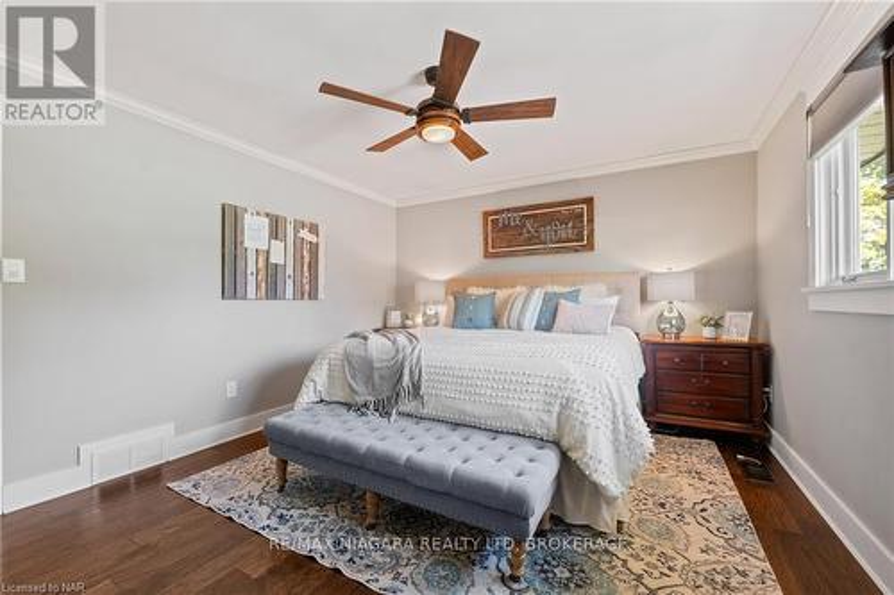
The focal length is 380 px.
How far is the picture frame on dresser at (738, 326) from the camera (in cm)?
309.0
